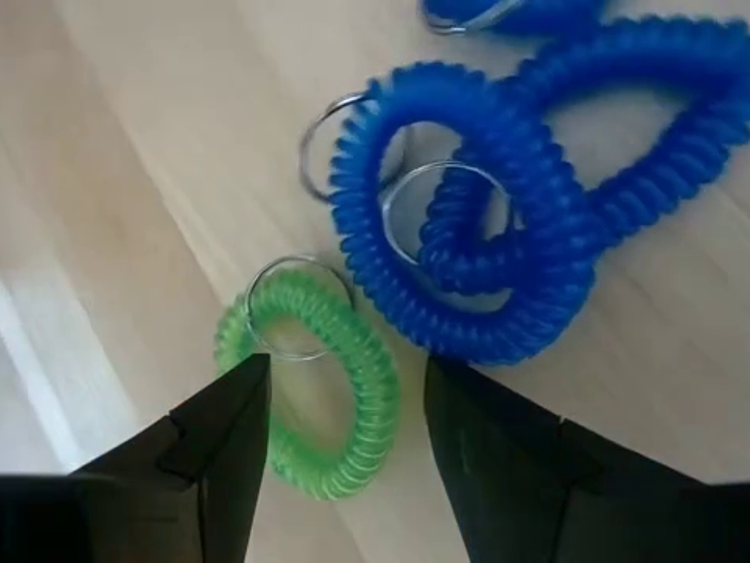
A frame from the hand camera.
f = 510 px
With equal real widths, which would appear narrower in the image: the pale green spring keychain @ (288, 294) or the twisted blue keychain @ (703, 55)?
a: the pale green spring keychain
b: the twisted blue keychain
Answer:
a
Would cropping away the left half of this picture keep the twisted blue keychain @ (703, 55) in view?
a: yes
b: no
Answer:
a
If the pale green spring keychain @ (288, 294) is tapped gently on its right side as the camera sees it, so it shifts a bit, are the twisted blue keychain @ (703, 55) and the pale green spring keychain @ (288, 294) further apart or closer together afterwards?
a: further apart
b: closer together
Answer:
a
